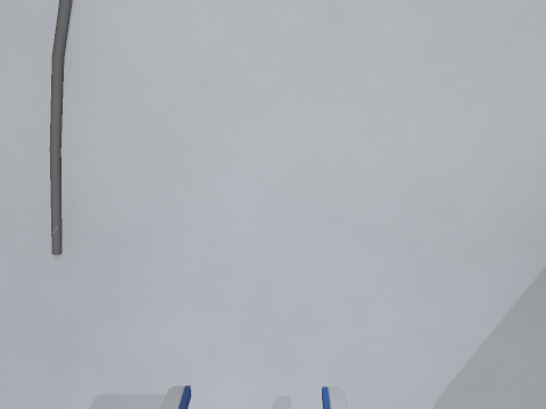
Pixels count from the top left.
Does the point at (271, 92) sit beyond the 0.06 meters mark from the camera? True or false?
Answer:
True.
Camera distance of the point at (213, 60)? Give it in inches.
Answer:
About 5.8 inches.
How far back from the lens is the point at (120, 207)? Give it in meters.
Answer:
About 0.172 meters.
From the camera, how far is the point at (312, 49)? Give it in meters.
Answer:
About 0.144 meters.
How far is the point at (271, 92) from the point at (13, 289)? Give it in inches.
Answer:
About 5.7 inches.
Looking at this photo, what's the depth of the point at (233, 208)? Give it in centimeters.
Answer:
About 16.9 centimeters.
